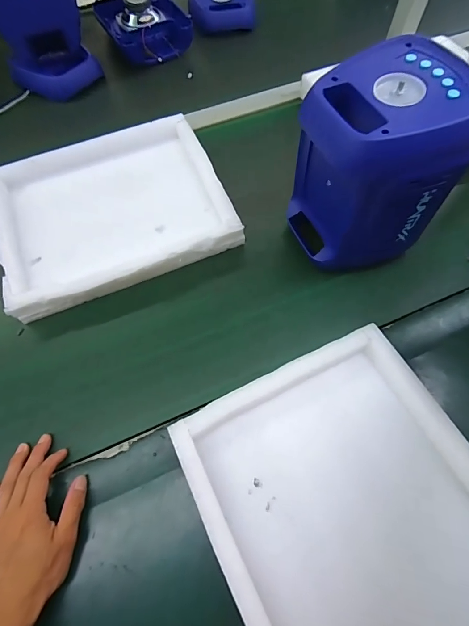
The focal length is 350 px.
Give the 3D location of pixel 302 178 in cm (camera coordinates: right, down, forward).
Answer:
(10.0, -19.9, 51.4)

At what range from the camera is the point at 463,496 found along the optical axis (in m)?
0.394

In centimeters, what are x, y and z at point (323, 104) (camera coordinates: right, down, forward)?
(9.5, -22.5, 37.2)

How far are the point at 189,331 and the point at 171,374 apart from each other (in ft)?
0.217

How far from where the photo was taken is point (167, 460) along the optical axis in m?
0.426

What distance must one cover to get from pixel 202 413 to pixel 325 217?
1.034 ft

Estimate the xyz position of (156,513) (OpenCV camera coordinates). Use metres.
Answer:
(-0.088, 0.225, 0.406)

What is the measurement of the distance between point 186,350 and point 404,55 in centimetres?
45.3

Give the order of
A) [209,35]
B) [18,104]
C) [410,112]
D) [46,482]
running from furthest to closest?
[209,35], [18,104], [46,482], [410,112]

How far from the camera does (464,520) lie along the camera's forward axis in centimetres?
39.0

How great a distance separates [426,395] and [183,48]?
86.7 centimetres

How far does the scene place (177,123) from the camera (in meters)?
0.632

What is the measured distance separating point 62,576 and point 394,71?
24.96 inches

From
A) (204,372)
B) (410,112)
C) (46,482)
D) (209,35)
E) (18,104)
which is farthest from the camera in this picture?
(209,35)

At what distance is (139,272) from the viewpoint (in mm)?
508

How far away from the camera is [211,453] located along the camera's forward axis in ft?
1.310

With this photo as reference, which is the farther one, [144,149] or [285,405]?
[144,149]

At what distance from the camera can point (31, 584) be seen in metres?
0.342

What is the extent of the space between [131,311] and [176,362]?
0.108 meters

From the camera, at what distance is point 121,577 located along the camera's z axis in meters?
0.380

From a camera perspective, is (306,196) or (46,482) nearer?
(46,482)

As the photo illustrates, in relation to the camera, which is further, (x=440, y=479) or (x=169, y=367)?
(x=169, y=367)

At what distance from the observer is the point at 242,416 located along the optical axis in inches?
16.46
